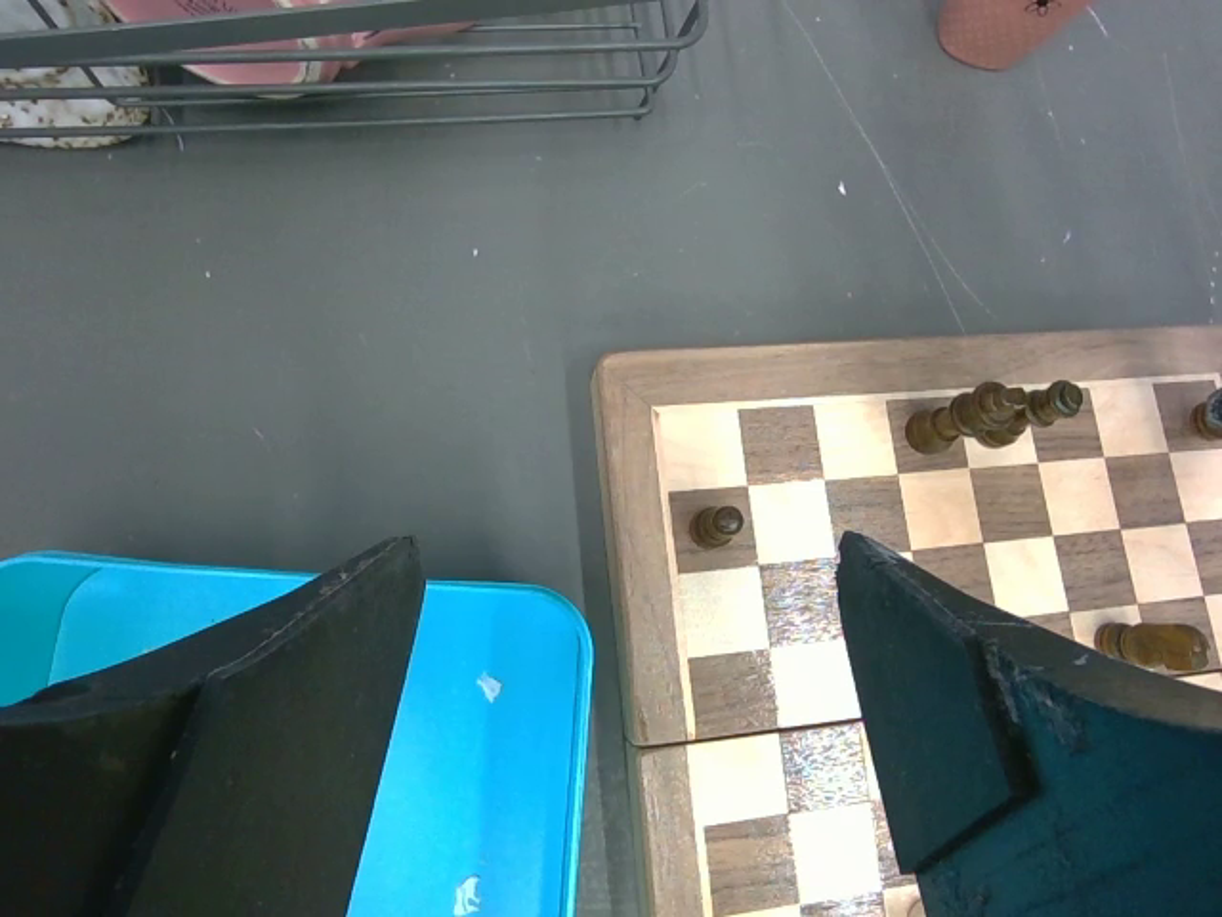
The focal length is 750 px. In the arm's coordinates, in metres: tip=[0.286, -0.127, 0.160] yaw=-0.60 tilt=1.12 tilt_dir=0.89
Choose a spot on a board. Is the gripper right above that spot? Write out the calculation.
Board: at (1079, 526)
Going straight down, the gripper lands at: (570, 598)
Error right in the image ≈ 0.201 m
Error up in the image ≈ 0.028 m
Image right, in the arm's axes = (cos(yaw), sin(yaw)) = (cos(-0.60), sin(-0.60)) = (0.825, -0.565)
Image up, in the arm's axes = (-sin(yaw), cos(yaw)) = (0.565, 0.825)
Move = error right * image right + error up * image up = 0.201 * (0.825, -0.565) + 0.028 * (0.565, 0.825) = (0.182, -0.090) m
New position = tip + move = (0.286, -0.127) + (0.182, -0.090) = (0.468, -0.217) m
Length of the move = sqrt(0.182^2 + (-0.090)^2) = 0.203 m
Lined up (within 0.02 m)? 0.203 >= 0.02, so no
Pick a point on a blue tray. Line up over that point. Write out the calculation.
Blue tray: at (478, 810)
Going straight down, the gripper lands at: (570, 598)
Error right in the image ≈ -0.032 m
Error up in the image ≈ -0.076 m
Image right, in the arm's axes = (cos(yaw), sin(yaw)) = (cos(-0.60), sin(-0.60)) = (0.825, -0.565)
Image up, in the arm's axes = (-sin(yaw), cos(yaw)) = (0.565, 0.825)
Move = error right * image right + error up * image up = -0.032 * (0.825, -0.565) + (-0.076) * (0.565, 0.825) = (-0.069, -0.045) m
New position = tip + move = (0.286, -0.127) + (-0.069, -0.045) = (0.217, -0.172) m
Length of the move = sqrt((-0.069)^2 + (-0.045)^2) = 0.082 m
Lined up before the move (within 0.02 m)? 0.082 >= 0.02, so no
